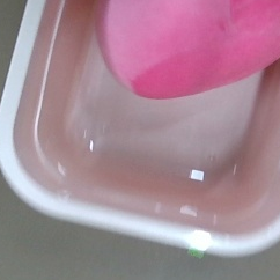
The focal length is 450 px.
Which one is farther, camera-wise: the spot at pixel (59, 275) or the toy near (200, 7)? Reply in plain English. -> Comparing the spot at pixel (59, 275) with the toy near (200, 7), the object at greater depth is the spot at pixel (59, 275).
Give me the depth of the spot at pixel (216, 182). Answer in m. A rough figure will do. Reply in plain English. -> From the viewpoint of this photo, the spot at pixel (216, 182) is 0.47 meters away.
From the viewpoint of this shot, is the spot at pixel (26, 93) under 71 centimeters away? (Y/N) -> Y
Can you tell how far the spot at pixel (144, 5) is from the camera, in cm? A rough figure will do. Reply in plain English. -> From the lens, the spot at pixel (144, 5) is about 35 centimeters away.
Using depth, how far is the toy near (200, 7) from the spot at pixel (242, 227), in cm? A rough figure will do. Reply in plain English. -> The spot at pixel (242, 227) lies at a distance from the toy near (200, 7) of about 18 centimeters.
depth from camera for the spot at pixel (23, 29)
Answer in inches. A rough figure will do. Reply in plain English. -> The spot at pixel (23, 29) appears at a camera distance of 13 inches.
